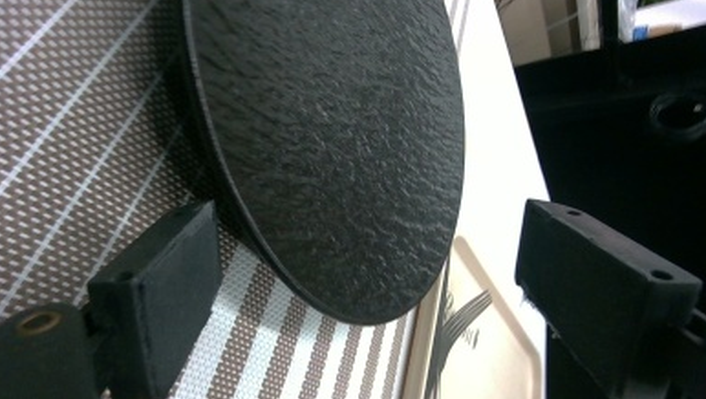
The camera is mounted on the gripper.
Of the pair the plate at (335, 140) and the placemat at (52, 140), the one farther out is the plate.
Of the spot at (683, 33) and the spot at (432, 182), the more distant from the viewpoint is the spot at (683, 33).
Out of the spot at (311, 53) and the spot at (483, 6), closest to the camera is the spot at (311, 53).
